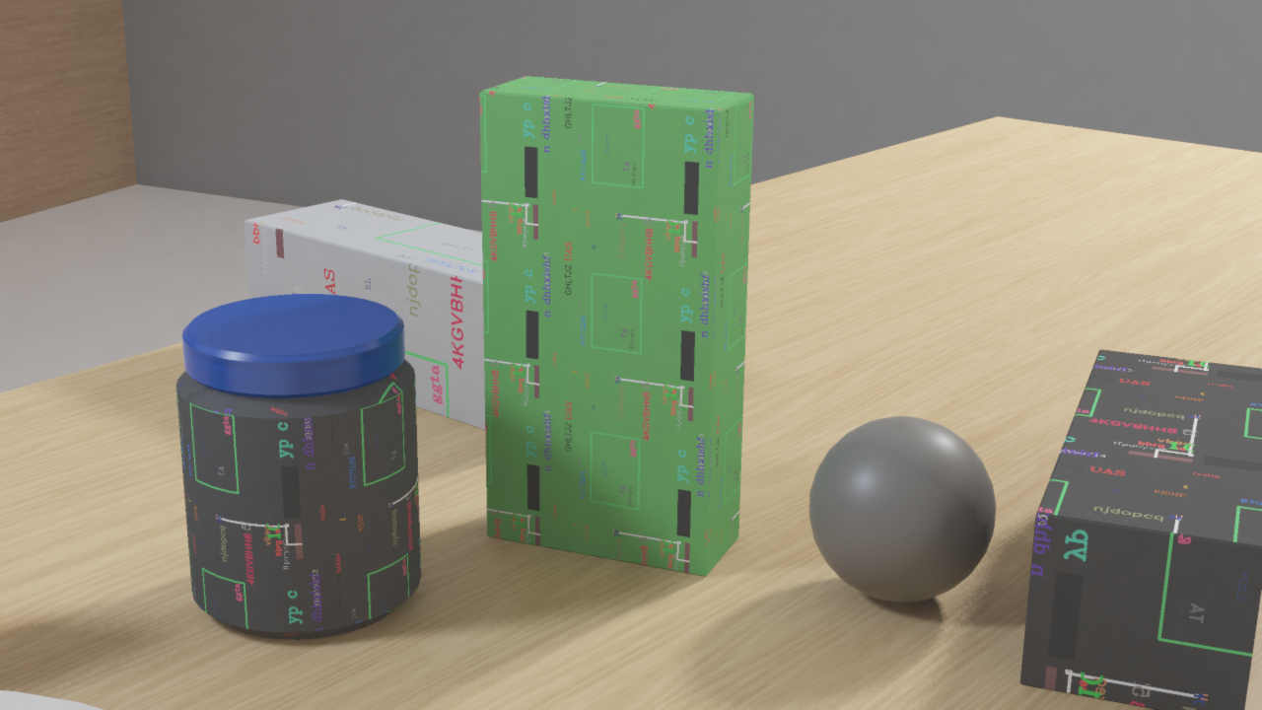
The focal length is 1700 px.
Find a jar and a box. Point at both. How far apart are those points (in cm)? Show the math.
Jar: pixel (300, 464), depth: about 55.7 cm
Box: pixel (615, 317), depth: about 61.5 cm
Offset across the image: about 11.5 cm
Depth offset = 61.5 - 55.7 = 5.8 cm
Total distance = sqrt(offset across the image^2 + depth offset^2) = sqrt(11.5^2 + 5.8^2) = 12.9 cm
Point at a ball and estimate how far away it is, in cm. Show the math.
Pixel: (902, 509)
Edges: (861, 426), (944, 592)
Apparent size = sqrt((944 - 861)^2 + (592 - 426)^2) = 186 px
Physical size: about 6.5 cm
Depth = focal length * physical size / apparent size = 1700 * 6.5 / 186 = 59.4 cm
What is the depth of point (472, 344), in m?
0.767
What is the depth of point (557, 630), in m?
0.592
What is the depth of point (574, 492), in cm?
64.4
